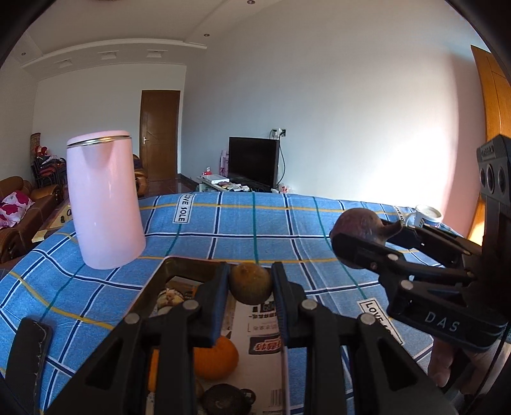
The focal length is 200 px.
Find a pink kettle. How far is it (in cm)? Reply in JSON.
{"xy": [105, 201], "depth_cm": 23.2}
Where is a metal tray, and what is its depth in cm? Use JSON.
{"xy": [179, 265], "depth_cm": 24.6}
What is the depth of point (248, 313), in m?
0.215
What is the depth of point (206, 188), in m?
2.405
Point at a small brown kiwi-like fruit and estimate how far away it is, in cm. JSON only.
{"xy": [250, 283], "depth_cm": 10.5}
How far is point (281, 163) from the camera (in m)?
1.775
